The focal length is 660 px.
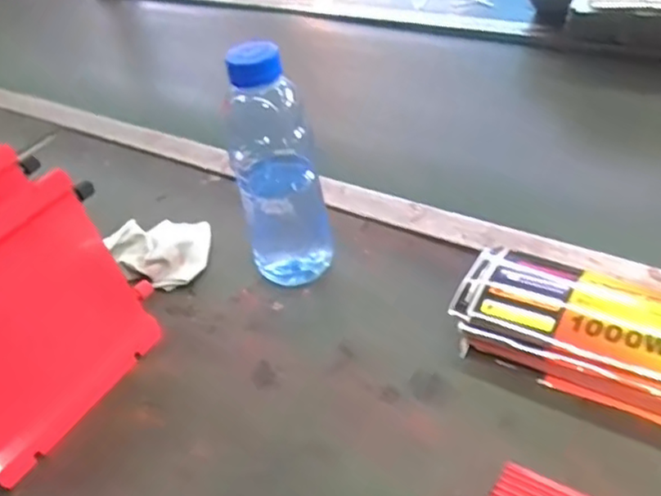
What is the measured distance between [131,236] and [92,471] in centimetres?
24.8

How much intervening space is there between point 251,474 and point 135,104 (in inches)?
44.84

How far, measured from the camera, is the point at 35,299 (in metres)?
0.468

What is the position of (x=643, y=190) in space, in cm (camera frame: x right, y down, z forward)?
(48.0, -8.9, 102.2)

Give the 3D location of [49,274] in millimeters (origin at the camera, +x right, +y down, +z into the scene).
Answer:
(-206, 20, 475)

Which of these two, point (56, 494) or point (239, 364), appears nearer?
point (56, 494)

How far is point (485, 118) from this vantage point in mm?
979

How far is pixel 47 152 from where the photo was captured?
2.626 feet

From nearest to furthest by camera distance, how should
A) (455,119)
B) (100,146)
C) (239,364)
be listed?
(239,364) < (100,146) < (455,119)

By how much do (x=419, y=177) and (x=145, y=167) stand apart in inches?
16.47

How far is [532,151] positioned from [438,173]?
148 mm

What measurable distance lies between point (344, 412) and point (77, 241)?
0.787 ft

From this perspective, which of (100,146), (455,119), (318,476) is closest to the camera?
(318,476)

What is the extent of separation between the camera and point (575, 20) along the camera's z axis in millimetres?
799

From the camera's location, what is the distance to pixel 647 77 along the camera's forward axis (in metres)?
0.951

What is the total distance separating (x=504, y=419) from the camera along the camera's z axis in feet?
1.522

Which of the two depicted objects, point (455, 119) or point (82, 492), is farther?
point (455, 119)

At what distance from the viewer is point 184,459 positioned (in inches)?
18.35

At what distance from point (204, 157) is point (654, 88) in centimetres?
65.2

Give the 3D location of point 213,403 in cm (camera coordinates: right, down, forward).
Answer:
(-8.9, 11.8, 49.4)

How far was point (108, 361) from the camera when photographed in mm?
510

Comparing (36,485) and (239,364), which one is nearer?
(36,485)

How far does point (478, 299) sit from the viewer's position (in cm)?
49.7
